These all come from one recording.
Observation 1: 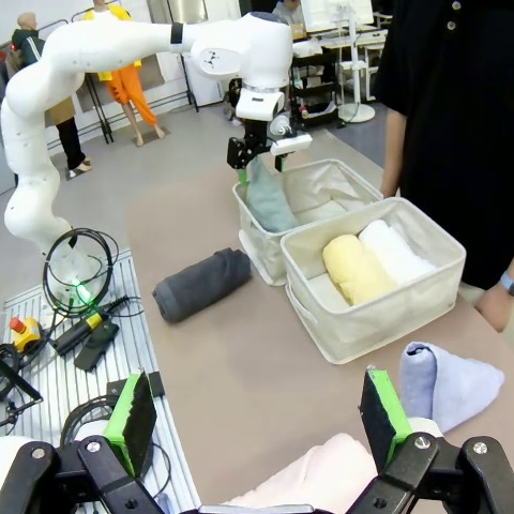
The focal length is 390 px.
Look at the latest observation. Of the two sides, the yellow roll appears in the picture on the right.
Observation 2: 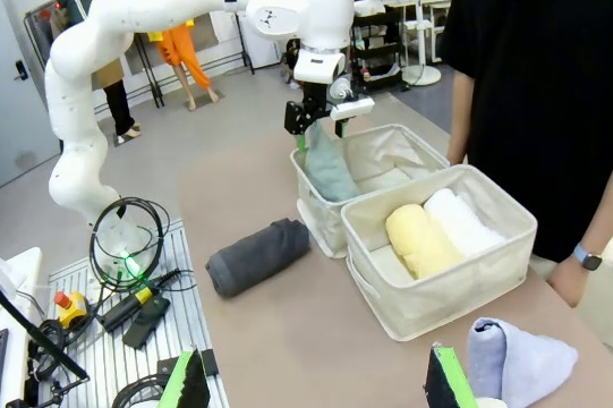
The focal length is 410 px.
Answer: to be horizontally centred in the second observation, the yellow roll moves left.
